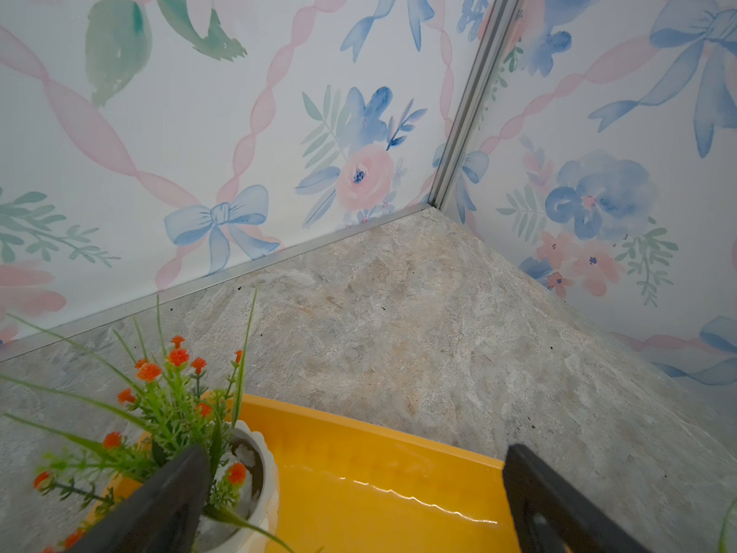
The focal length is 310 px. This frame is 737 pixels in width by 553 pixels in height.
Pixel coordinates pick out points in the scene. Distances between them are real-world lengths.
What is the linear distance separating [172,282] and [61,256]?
0.395 ft

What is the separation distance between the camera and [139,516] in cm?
6.2

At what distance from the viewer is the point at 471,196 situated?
0.71m

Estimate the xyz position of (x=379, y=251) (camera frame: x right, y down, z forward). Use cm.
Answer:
(1.9, -4.1, 55.4)

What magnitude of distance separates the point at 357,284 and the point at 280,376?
184 mm

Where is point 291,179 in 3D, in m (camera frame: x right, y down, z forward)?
(-0.117, -0.137, 0.466)

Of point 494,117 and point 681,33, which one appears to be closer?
point 681,33

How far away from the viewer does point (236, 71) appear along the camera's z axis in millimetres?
340

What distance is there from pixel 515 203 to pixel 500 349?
0.32 meters

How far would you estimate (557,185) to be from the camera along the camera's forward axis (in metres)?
0.57

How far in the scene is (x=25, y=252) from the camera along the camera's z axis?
0.30 m

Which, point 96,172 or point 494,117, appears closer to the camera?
point 96,172

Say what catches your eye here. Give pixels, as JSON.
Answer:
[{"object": "white pot", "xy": [251, 473]}]

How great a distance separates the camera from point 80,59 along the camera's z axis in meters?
0.26

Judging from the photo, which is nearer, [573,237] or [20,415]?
[20,415]

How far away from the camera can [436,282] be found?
527 mm

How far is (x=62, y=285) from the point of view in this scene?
0.34 meters

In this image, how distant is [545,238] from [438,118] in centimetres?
30.1
